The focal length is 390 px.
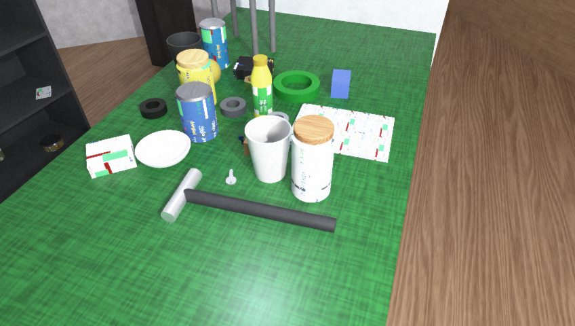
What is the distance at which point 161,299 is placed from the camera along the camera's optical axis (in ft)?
1.836

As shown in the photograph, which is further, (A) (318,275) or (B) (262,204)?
(B) (262,204)

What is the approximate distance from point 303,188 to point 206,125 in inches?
10.21

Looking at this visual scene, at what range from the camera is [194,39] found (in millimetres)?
1014

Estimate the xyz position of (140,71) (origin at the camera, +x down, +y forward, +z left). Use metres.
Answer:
(-0.620, 2.638, 1.003)

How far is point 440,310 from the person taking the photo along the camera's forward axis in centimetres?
137.4

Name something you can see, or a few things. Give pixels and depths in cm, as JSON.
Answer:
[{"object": "block", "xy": [340, 83], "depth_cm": 91.8}, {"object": "hammer", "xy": [239, 206], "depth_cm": 66.0}, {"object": "box", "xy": [110, 155], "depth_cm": 74.8}]

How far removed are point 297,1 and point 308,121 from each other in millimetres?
823

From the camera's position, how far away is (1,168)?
1.570 metres

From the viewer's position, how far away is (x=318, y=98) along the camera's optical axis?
3.103 ft

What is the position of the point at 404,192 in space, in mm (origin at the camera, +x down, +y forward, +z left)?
(54, 712, -215)

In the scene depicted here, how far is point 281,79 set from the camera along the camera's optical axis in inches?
37.97

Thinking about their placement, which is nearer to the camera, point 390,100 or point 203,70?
point 203,70

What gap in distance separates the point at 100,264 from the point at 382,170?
520 mm

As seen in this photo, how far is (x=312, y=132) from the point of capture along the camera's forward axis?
606 mm

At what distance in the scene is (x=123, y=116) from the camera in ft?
2.935

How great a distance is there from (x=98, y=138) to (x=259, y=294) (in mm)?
517

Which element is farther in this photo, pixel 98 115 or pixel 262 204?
pixel 98 115
